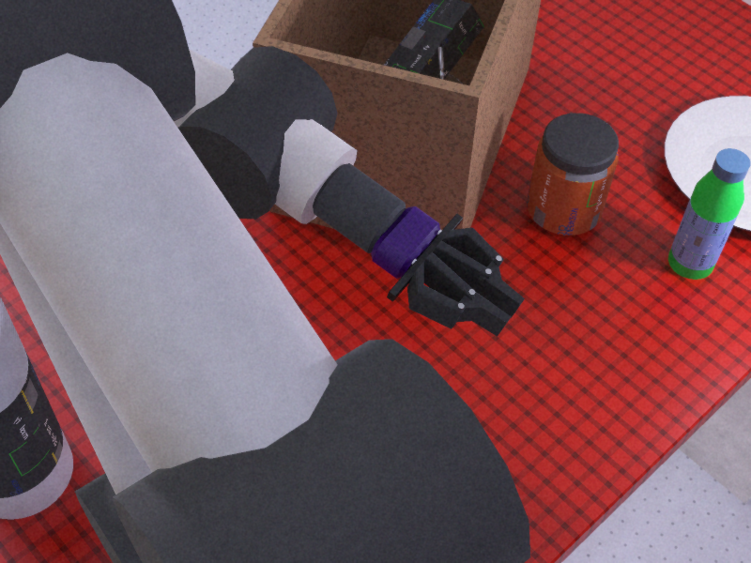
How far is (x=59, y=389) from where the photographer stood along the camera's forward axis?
0.940 metres

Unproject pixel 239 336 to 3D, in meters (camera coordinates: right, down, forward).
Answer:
(-0.050, 0.020, 0.387)

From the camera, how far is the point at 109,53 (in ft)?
1.403

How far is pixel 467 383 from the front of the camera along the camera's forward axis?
95.2 centimetres

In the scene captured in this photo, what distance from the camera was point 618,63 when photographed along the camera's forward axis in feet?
3.981

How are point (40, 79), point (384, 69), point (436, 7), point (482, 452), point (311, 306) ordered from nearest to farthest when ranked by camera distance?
point (482, 452)
point (40, 79)
point (384, 69)
point (311, 306)
point (436, 7)

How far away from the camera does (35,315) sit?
0.526 metres

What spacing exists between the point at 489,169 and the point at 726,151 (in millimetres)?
249

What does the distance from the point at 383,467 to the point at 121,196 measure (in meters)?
0.143

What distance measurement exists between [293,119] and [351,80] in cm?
15.7

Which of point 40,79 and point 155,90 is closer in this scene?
point 40,79

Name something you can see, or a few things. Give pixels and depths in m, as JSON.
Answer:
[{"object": "jar", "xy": [573, 174], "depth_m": 0.987}]

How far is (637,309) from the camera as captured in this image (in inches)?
39.54

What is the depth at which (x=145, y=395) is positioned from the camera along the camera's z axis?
1.272 feet

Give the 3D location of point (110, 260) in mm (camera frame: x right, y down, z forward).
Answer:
(-100, -8, 394)

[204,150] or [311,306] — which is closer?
[204,150]

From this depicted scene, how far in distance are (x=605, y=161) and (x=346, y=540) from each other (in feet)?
2.273

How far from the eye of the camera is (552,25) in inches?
49.26
